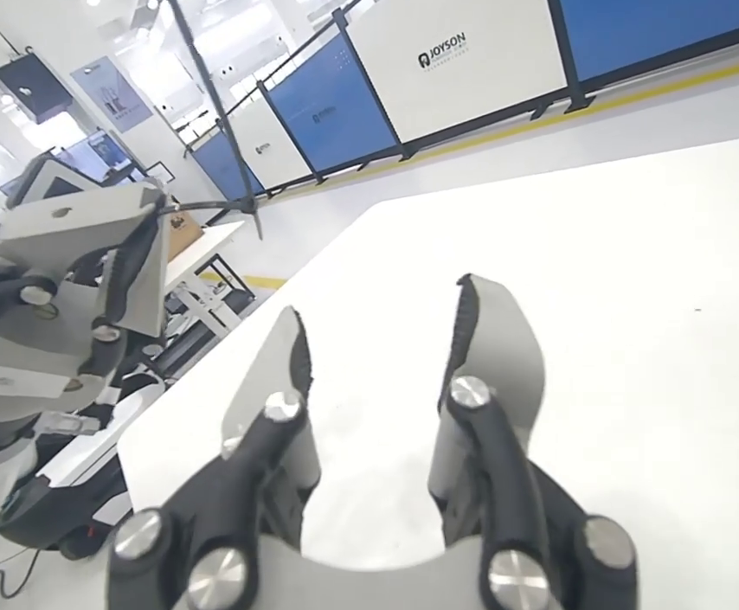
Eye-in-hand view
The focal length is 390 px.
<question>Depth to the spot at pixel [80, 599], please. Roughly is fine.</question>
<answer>140cm</answer>
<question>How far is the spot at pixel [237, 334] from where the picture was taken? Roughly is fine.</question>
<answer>61cm</answer>
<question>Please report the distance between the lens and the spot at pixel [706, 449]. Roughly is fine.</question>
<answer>18cm</answer>
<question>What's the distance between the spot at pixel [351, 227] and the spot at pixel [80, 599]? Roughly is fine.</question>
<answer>165cm</answer>
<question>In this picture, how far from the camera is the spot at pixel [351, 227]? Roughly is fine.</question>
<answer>69cm</answer>
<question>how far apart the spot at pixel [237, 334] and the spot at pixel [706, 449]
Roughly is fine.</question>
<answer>56cm</answer>
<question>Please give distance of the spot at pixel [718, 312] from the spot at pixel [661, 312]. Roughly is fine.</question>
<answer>3cm</answer>
